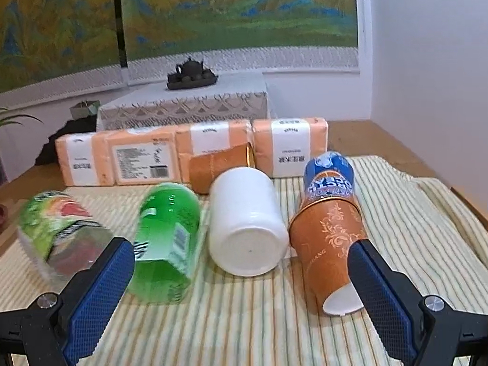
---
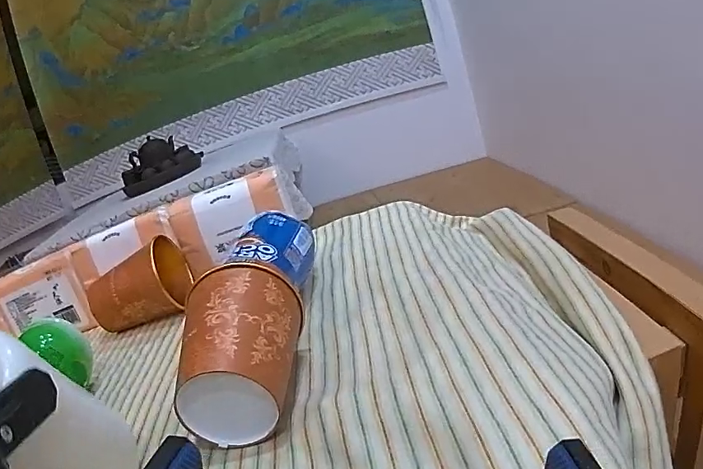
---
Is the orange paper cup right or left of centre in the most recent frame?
Left
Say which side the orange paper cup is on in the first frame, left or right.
Right
